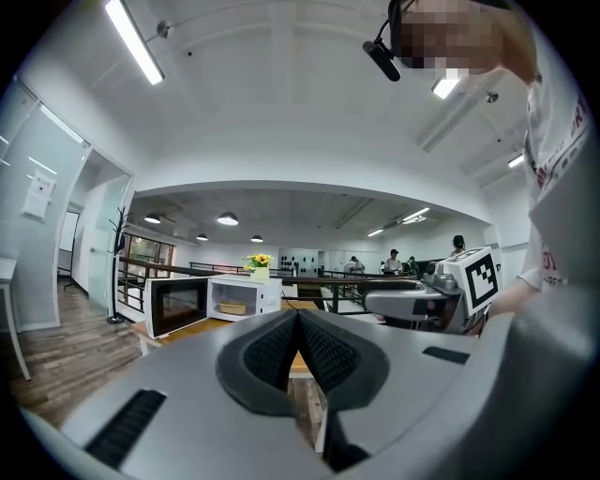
container in frame ... Yep.
the surface at (x=212, y=230) distance from viewpoint ... 17 feet.
depth reading for the surface at (x=294, y=185) ... 6 feet.
